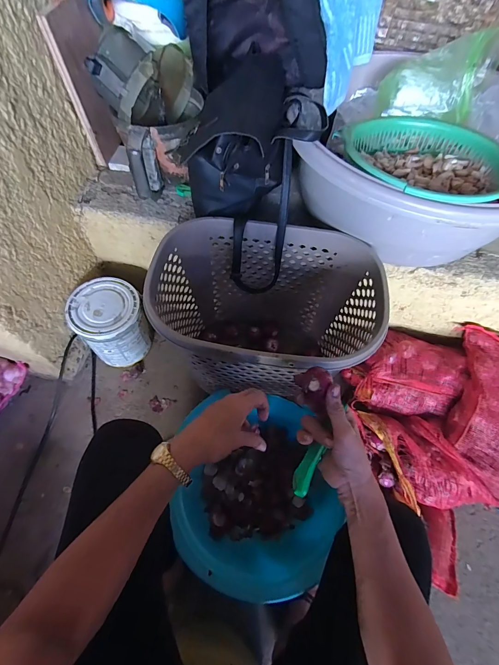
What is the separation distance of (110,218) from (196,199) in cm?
22.0

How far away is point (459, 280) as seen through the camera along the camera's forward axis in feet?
2.363

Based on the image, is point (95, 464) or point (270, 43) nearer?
point (95, 464)

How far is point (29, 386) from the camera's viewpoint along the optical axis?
88.0 centimetres

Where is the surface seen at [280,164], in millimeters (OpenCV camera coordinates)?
(61, -329, 622)

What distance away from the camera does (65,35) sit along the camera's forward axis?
60.0 centimetres

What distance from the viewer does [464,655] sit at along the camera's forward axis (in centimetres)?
65.6

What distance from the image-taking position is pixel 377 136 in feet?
2.268

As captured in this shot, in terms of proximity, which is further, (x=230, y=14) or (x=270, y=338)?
(x=270, y=338)

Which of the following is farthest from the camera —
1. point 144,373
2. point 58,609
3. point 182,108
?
point 144,373

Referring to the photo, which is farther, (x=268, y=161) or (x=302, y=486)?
(x=268, y=161)

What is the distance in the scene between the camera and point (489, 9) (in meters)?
0.692

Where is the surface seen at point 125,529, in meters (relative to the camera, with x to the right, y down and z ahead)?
(-0.130, 0.207, 0.334)

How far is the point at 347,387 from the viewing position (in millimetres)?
974

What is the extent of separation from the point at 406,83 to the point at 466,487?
35.56 inches

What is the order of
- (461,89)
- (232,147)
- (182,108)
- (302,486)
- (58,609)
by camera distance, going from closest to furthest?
1. (58,609)
2. (302,486)
3. (232,147)
4. (461,89)
5. (182,108)

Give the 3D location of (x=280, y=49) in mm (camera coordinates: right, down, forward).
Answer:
(57, -526, 589)

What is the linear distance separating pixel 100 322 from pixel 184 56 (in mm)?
614

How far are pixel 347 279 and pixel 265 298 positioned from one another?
29.0cm

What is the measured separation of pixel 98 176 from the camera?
794 mm

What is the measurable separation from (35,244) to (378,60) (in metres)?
0.913

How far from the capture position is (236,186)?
2.112 feet

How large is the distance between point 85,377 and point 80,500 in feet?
1.949
